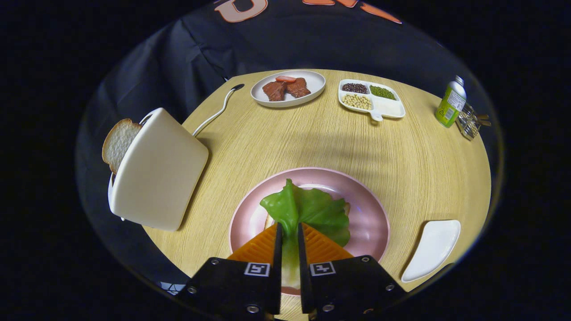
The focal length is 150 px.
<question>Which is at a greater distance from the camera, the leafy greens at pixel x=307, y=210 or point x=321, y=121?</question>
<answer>point x=321, y=121</answer>
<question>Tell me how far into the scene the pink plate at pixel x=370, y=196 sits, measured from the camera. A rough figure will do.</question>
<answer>16 centimetres</answer>
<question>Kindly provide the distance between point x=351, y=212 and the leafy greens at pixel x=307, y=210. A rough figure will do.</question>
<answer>7 centimetres</answer>
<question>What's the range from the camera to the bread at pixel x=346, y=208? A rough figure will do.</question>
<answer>17 centimetres</answer>
